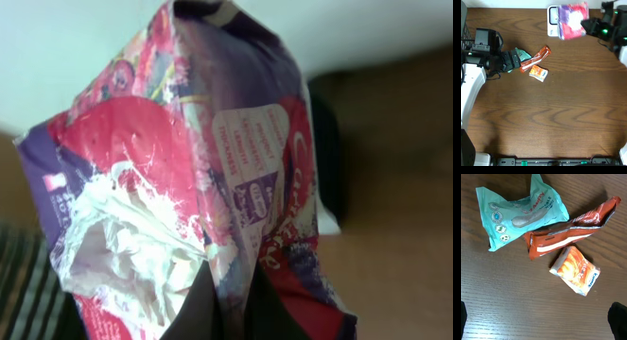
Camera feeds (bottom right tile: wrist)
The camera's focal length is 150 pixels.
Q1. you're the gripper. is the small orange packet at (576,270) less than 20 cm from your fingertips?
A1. yes

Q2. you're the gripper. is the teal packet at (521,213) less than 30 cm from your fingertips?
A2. yes

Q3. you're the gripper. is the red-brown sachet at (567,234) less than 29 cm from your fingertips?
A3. yes

